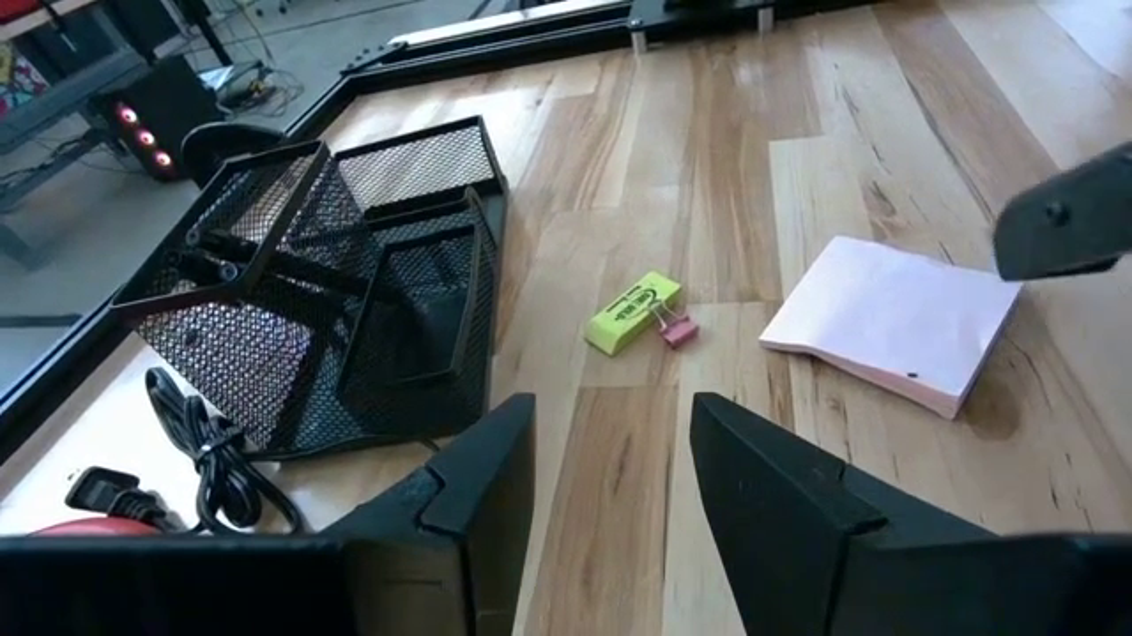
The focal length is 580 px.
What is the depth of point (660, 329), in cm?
26.5
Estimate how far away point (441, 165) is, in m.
0.382
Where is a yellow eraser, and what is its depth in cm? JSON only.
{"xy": [623, 318], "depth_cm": 26.8}
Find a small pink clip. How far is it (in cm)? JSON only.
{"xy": [678, 327], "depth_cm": 26.0}
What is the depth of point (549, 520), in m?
0.213
